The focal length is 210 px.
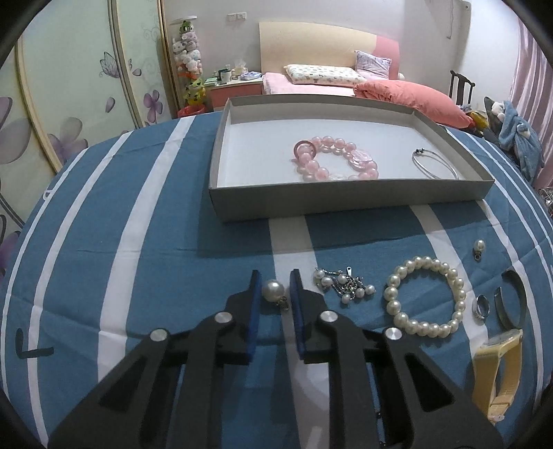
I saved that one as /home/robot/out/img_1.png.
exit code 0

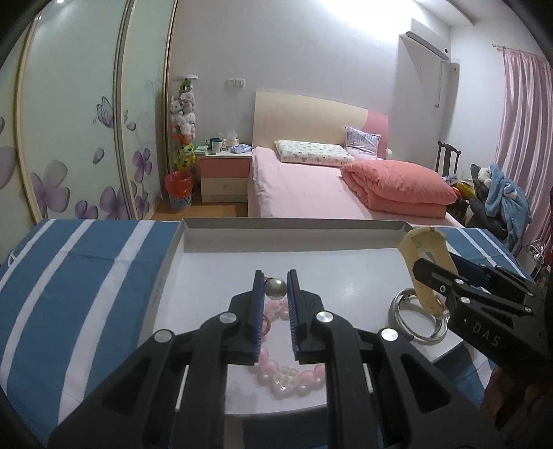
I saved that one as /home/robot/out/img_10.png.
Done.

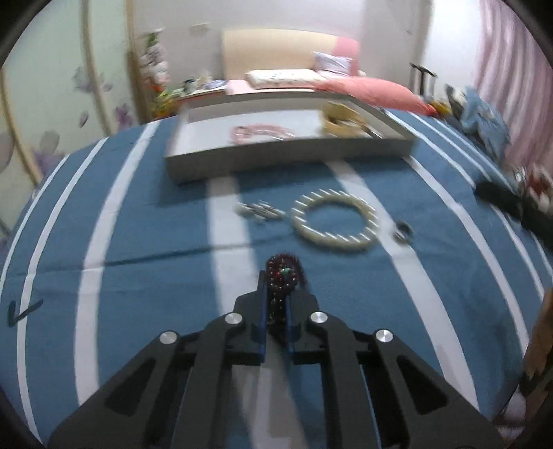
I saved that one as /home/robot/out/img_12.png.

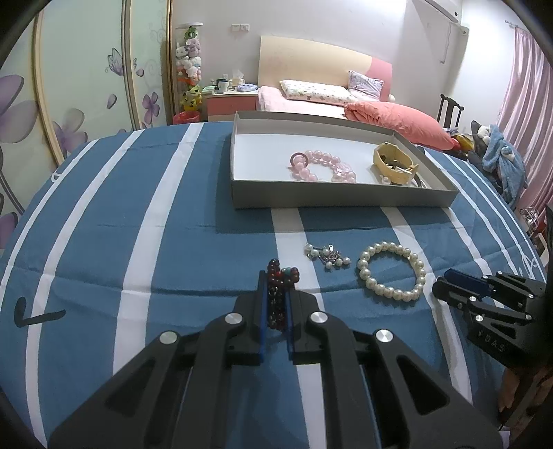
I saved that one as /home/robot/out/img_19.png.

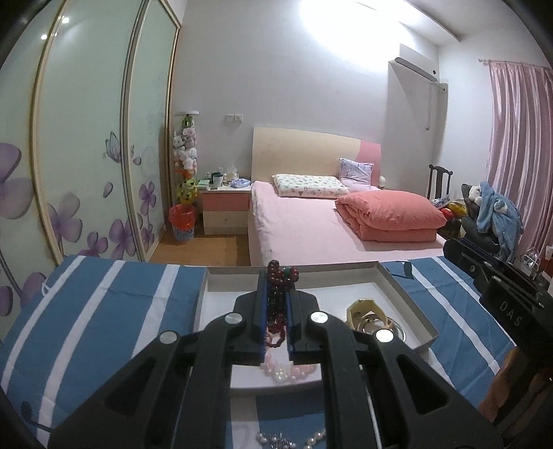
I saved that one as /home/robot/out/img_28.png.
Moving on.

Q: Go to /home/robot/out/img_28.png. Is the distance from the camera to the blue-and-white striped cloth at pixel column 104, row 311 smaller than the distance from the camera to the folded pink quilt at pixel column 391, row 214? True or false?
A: True.
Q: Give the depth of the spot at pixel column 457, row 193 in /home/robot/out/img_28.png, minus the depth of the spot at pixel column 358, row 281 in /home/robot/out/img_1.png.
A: 1880 mm.
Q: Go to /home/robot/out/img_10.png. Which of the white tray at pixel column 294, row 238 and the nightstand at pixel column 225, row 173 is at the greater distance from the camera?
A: The nightstand.
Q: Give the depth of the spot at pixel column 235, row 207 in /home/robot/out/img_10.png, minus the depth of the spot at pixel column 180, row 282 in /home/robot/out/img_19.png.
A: 1696 mm.
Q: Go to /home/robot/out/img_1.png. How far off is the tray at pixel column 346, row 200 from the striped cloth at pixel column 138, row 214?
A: 180 mm.
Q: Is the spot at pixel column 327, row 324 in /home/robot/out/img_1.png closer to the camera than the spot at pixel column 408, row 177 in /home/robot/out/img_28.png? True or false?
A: True.
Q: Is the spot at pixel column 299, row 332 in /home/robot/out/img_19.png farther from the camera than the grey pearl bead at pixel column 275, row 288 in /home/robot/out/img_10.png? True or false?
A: False.
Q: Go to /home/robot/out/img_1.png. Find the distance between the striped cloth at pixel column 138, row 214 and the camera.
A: 167 mm.
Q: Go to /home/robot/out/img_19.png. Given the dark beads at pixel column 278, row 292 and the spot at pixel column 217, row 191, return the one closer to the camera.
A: The dark beads at pixel column 278, row 292.
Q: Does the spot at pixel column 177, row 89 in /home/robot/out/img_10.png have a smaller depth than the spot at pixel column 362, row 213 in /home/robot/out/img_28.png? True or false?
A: False.
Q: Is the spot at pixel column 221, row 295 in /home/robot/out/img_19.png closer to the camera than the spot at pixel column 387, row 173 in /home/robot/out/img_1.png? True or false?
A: True.
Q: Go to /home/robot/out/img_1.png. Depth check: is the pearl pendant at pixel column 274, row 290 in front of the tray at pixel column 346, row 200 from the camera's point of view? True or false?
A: True.
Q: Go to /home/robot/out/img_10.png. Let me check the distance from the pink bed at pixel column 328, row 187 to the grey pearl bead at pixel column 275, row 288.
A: 1257 mm.
